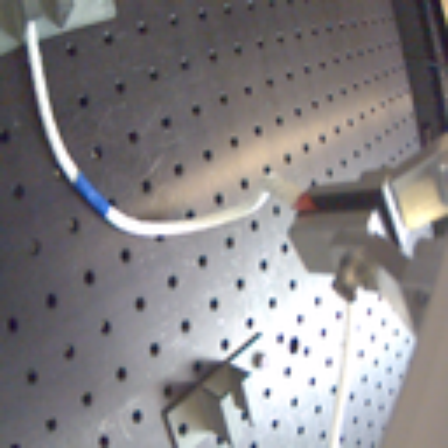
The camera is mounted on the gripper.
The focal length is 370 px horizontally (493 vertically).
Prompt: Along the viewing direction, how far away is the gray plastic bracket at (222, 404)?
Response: 22.3 cm

